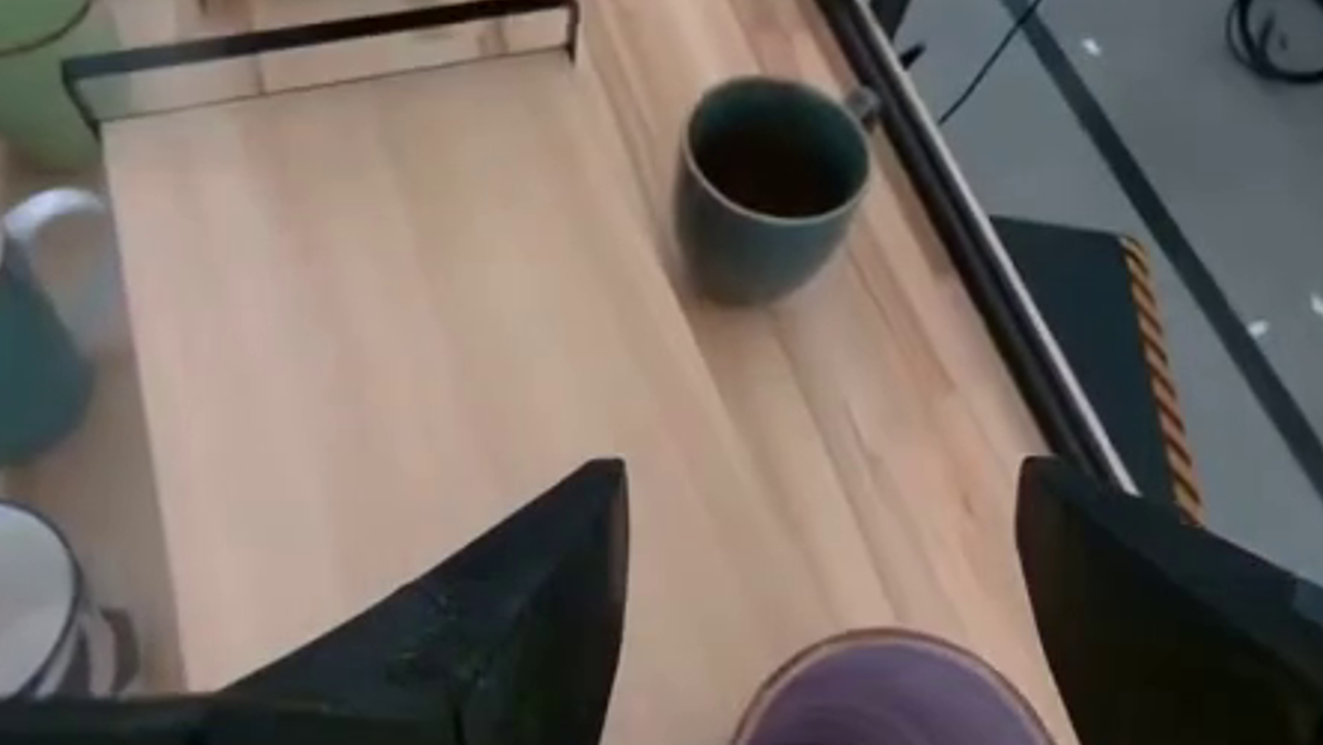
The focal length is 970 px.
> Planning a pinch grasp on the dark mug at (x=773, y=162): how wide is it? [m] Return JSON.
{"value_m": 0.096}
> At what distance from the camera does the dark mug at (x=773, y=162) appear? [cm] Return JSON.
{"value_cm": 55.0}
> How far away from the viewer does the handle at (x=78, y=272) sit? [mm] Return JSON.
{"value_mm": 490}
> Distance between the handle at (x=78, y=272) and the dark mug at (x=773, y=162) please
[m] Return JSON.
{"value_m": 0.366}
